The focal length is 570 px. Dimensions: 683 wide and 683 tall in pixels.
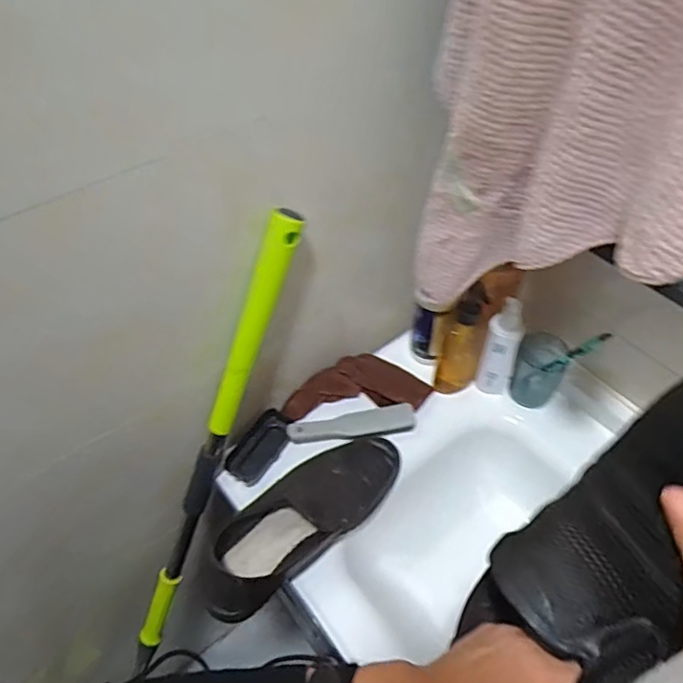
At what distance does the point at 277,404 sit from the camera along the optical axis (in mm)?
859

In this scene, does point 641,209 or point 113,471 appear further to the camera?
point 113,471

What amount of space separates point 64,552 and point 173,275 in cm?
44.0

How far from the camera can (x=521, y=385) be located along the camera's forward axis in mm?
831

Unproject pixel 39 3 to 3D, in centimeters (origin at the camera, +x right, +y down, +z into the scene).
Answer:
(-20.3, -22.7, 38.1)

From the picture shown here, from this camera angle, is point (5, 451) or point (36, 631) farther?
point (36, 631)

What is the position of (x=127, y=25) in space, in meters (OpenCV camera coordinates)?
(-0.179, -0.264, 0.475)

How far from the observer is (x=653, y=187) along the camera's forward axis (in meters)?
0.38

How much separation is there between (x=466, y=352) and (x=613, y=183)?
0.35 meters

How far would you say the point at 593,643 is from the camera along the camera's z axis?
33.6 cm

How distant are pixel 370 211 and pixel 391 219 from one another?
0.04 meters

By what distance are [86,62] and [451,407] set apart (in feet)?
2.04

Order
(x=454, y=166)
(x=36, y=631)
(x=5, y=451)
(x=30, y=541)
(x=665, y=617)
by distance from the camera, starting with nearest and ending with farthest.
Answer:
(x=665, y=617), (x=454, y=166), (x=5, y=451), (x=30, y=541), (x=36, y=631)

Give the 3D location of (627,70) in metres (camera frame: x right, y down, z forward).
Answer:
(0.212, -0.201, 0.420)

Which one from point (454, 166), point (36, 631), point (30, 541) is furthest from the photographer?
point (36, 631)

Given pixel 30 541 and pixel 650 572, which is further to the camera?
pixel 30 541

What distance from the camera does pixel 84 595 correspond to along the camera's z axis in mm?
876

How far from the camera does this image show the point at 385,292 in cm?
88.3

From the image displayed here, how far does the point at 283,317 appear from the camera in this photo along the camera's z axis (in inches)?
31.17

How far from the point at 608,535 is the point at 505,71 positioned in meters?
0.36

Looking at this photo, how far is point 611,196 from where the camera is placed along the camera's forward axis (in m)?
0.49

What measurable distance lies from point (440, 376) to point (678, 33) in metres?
0.53

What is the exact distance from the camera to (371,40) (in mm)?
679
